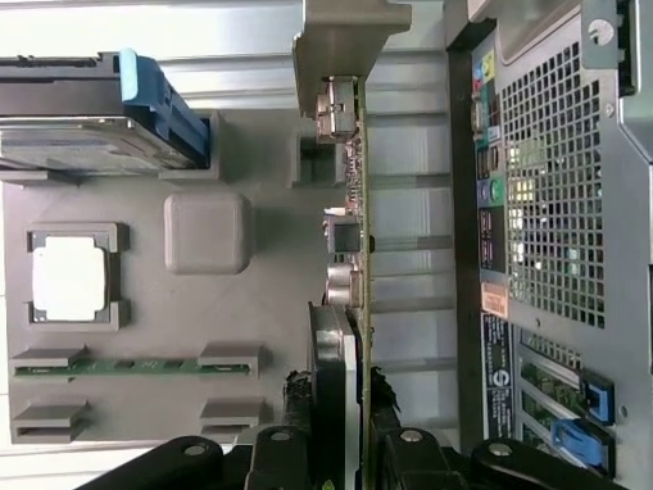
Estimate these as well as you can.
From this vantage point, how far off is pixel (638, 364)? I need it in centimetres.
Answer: It's 17.2 centimetres away.
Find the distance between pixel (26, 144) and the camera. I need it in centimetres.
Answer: Close to 20.0 centimetres.
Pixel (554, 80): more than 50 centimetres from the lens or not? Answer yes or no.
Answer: no
